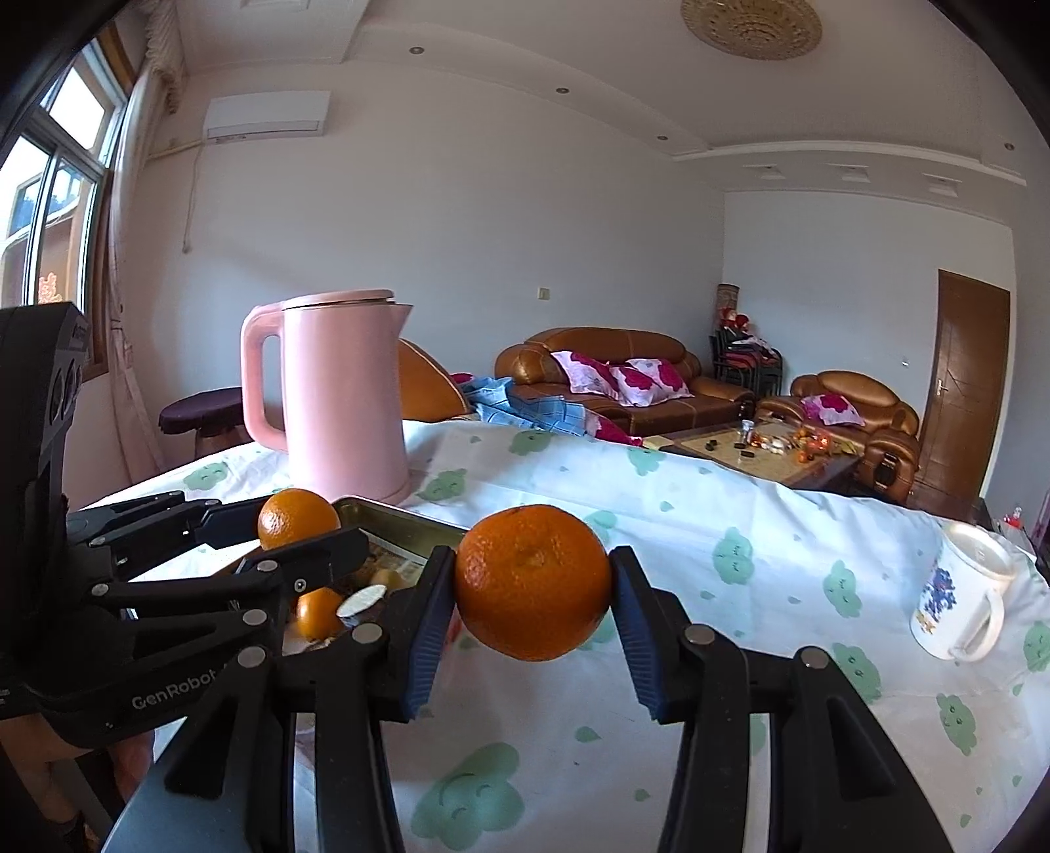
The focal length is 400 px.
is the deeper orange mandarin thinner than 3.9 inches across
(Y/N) Y
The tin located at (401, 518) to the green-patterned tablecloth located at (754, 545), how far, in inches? 13 inches
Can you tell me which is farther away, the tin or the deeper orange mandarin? the tin
